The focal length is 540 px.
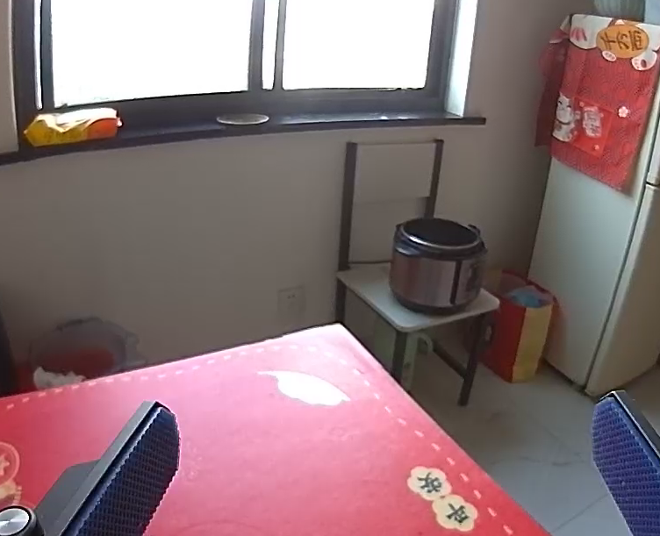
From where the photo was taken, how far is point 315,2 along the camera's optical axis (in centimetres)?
153.7

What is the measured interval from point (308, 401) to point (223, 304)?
3.102 ft

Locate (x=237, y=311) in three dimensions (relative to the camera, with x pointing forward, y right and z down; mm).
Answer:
(1696, -293, 138)

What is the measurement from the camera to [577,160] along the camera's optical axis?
5.668ft

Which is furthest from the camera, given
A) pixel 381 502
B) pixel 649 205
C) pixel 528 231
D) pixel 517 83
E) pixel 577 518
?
pixel 528 231

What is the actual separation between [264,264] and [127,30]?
812mm

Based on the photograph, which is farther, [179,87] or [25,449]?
[179,87]

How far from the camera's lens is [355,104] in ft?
5.632

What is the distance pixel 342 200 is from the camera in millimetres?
1704

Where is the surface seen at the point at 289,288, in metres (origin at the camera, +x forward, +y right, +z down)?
(1.753, -0.132, 0.065)

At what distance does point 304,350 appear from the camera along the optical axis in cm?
87.4

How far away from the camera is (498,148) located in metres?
1.913

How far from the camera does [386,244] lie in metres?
1.858

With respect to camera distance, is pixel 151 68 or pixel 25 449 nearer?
pixel 25 449

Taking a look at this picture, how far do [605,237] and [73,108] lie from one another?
171.5 centimetres

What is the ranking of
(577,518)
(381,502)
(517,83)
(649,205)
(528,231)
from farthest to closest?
(528,231) → (517,83) → (649,205) → (577,518) → (381,502)

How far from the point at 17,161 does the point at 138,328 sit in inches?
23.91

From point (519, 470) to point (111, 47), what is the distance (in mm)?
1720

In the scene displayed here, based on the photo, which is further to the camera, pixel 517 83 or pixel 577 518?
pixel 517 83

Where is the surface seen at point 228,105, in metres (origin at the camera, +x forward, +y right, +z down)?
(1.532, -0.304, -0.475)

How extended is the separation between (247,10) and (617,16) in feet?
3.985

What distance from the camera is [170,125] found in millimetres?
1392

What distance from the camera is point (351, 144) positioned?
163.1 cm
